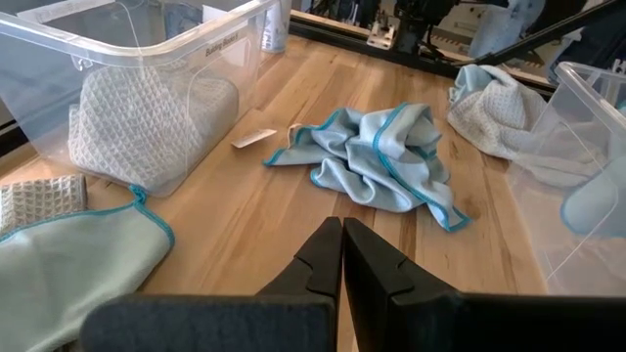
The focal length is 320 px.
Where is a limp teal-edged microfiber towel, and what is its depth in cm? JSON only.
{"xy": [373, 150], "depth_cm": 34.0}
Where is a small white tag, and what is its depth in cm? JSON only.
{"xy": [261, 133], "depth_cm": 37.7}
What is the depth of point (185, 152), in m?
0.31
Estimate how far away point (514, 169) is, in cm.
41.7
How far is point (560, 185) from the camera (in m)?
0.31
